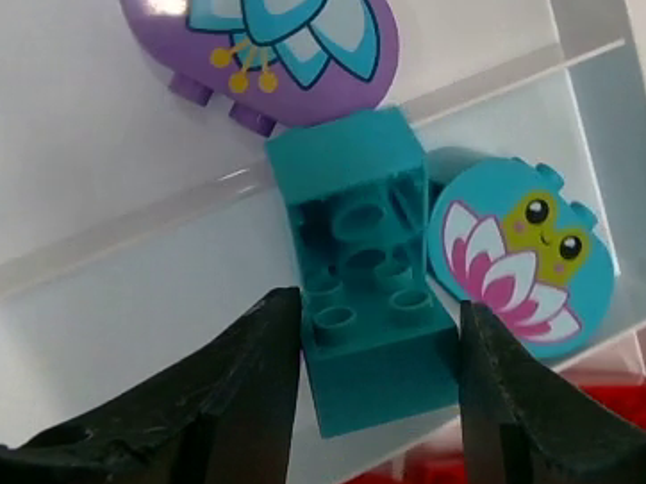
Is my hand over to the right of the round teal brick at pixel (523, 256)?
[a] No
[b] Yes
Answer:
a
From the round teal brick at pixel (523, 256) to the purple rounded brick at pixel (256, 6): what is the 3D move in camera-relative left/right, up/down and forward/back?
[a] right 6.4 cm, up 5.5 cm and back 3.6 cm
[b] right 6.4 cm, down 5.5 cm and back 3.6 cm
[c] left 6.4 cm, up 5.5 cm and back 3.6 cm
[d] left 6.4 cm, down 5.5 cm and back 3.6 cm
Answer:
c
